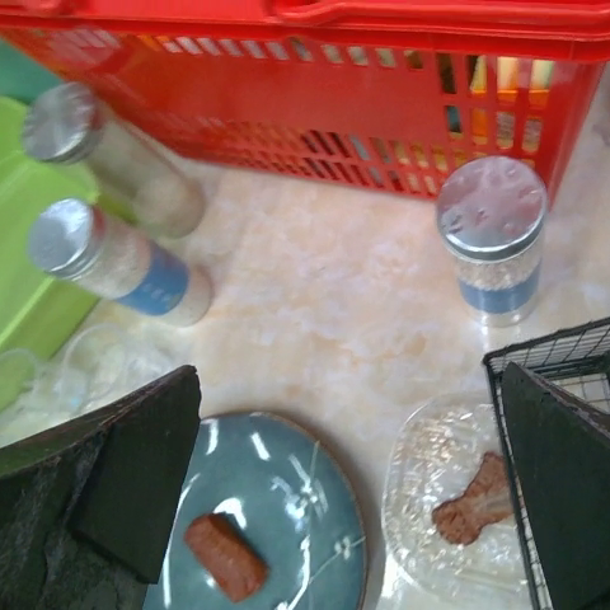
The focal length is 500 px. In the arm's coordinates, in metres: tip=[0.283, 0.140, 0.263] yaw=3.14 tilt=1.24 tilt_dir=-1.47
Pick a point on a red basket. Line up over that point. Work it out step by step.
Red basket: at (370, 94)
Where the gripper would land: (450, 445)
Offset right in the image: about -0.014 m
Offset up in the image: about 0.180 m
Image right, in the arm's axes = (cos(yaw), sin(yaw)) = (cos(3.14), sin(3.14)) = (-1.000, 0.002)
Image up, in the arm's axes = (-sin(yaw), cos(yaw)) = (-0.002, -1.000)
Move = offset right * image right + offset up * image up = -0.014 * (-1.000, 0.002) + 0.180 * (-0.002, -1.000) = (0.014, -0.180) m
Target = tip + move = (0.283, 0.140) + (0.014, -0.180) = (0.297, -0.040) m
Distance to move = sqrt(0.014^2 + (-0.180)^2) = 0.181 m
Lined up before the move (within 0.02 m)? 0.181 >= 0.02, so no
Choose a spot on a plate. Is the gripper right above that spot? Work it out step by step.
Plate: at (259, 470)
Where the gripper would land: (450, 445)
Offset right in the image: about -0.152 m
Offset up in the image: about -0.017 m
Image right, in the arm's axes = (cos(yaw), sin(yaw)) = (cos(3.14), sin(3.14)) = (-1.000, 0.002)
Image up, in the arm's axes = (-sin(yaw), cos(yaw)) = (-0.002, -1.000)
Move = offset right * image right + offset up * image up = -0.152 * (-1.000, 0.002) + (-0.017) * (-0.002, -1.000) = (0.152, 0.017) m
Target = tip + move = (0.283, 0.140) + (0.152, 0.017) = (0.435, 0.157) m
Distance to move = sqrt(0.152^2 + 0.017^2) = 0.153 m
Lined up (within 0.02 m)? 0.153 >= 0.02, so no
